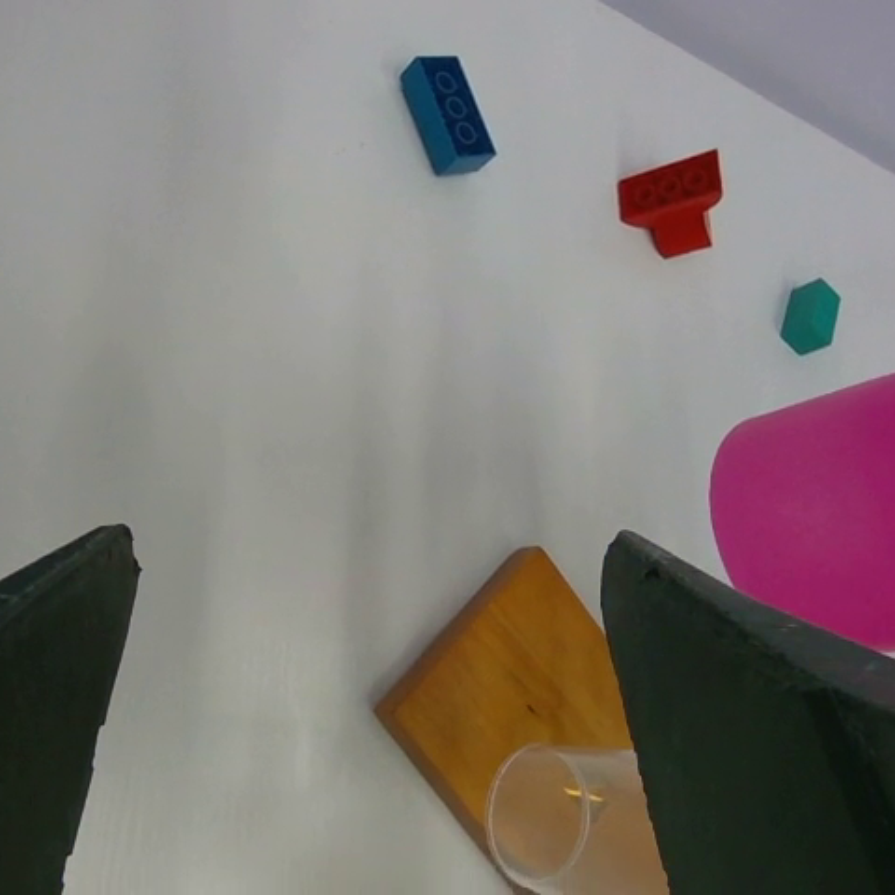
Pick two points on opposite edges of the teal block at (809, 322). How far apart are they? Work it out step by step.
Actual size ~ 5.7 cm
Edge pixels: (802, 352), (819, 280)
Size in pixels = sqrt((819 - 802)**2 + (352 - 280)**2) = 74 px
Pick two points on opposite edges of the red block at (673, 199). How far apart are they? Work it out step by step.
Actual size ~ 5.9 cm
Edge pixels: (663, 166), (690, 251)
Size in pixels = sqrt((690 - 663)**2 + (251 - 166)**2) = 89 px
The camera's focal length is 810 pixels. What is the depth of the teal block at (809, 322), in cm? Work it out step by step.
Depth = focal length * actual size / size in pixels = 810 * 5.7 / 74 = 62.4 cm
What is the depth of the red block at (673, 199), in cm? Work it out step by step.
Depth = focal length * actual size / size in pixels = 810 * 5.9 / 89 = 53.7 cm
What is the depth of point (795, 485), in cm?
23.6
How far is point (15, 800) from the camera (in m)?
0.101
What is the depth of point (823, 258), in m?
0.655
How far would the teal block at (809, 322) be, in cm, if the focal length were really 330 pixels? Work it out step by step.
Depth = focal length * actual size / size in pixels = 330 * 5.7 / 74 = 25.4 cm
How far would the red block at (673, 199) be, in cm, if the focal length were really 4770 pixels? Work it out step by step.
Depth = focal length * actual size / size in pixels = 4770 * 5.9 / 89 = 316.2 cm
